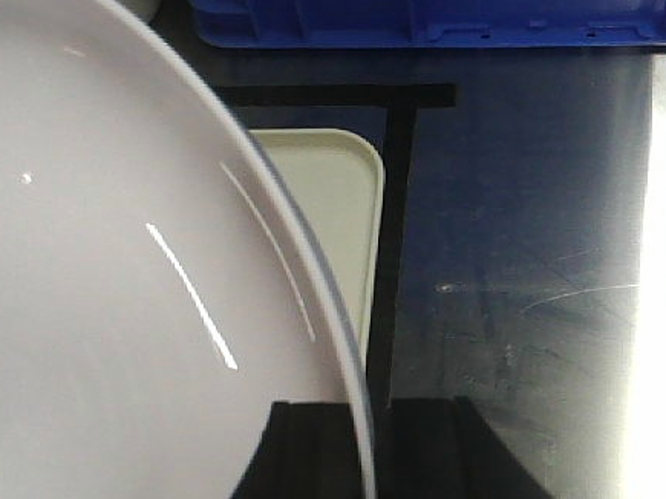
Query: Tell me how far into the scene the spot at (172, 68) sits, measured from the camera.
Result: Depth: 12.7 cm.
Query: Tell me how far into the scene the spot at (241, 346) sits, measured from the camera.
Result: Depth: 14.6 cm.
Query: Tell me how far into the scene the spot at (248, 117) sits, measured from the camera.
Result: Depth: 45.2 cm.
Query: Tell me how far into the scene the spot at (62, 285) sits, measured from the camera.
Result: Depth: 16.1 cm.
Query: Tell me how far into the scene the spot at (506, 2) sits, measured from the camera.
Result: Depth: 41.9 cm.
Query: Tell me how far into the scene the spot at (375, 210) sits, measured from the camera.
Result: Depth: 39.3 cm.
